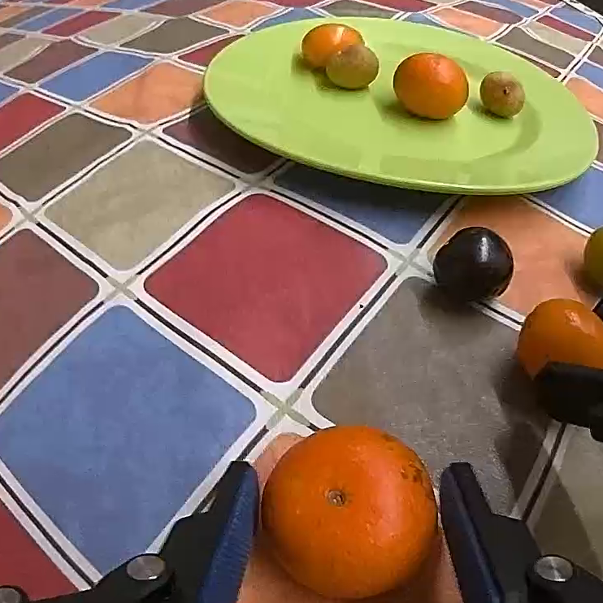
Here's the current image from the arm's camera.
What's the camera depth reading for the flat green plate? Measure in millimeters. Number only.
217

How much is the width of the round orange mandarin? Measure in millimeters. Number only.
36

Please tell me the depth of the round orange mandarin as seen from the camera. Measure in millimeters. Number only.
98

